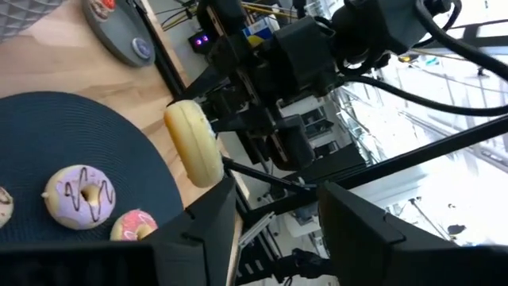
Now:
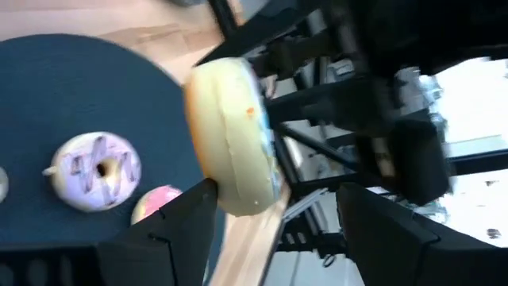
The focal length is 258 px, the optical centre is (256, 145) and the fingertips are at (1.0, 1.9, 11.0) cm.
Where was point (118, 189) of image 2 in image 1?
[100, 210]
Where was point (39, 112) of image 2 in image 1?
[34, 149]
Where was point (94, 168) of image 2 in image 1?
[80, 193]
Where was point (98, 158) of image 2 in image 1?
[83, 184]
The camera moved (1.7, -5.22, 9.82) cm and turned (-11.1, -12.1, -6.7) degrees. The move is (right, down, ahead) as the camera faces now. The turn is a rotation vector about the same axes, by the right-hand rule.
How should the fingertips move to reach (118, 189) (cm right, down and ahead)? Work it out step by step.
Match in image 1: (100, 210)
Lens distortion: small
With the camera's turn undone = (100, 210) rotated by (11.1, 12.1, 6.7) degrees = (166, 142)
Shift in x = 166 - 118 = 48 px
Pixels from centre = 166 - 256 = -90 px
Depth = (focal length * move right - pixels from centre * move ahead) / shift = (258 * 1.7 - (-90) * 9.82) / 48 = (438.6 - (-883.8)) / 48 = 1322.4 / 48 = 27.6 cm
Right of the camera = (x - centre x) * depth / focal length = (118 - 256) * 27.6 / 258 = -14.8 cm
Down from the camera = (y - centre y) * depth / focal length = (189 - 145) * 27.6 / 258 = 4.7 cm
From the fingertips = (right, down, depth) - fingertips = (-14.8, 4.7, 27.6) - (1.0, 1.9, 11.0) = (-15.8, 2.8, 16.6) cm
Between the fingers? no
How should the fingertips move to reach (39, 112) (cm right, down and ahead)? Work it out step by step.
Match in image 1: (34, 149)
Lens distortion: small
With the camera's turn undone = (34, 149) rotated by (11.1, 12.1, 6.7) degrees = (115, 81)
Shift in x = 115 - 39 = 76 px
Pixels from centre = 115 - 256 = -141 px
Depth = (focal length * move right - pixels from centre * move ahead) / shift = (258 * 1.7 - (-141) * 9.82) / 76 = (438.6 - (-1384.62)) / 76 = 1823.22 / 76 = 24.0 cm
Right of the camera: about -20.5 cm
Down from the camera: about -3.1 cm
From the fingertips = (right, down, depth) - fingertips = (-20.5, -3.1, 24.0) - (1.0, 1.9, 11.0) = (-21.5, -5.0, 13.0) cm
Between the fingers? no
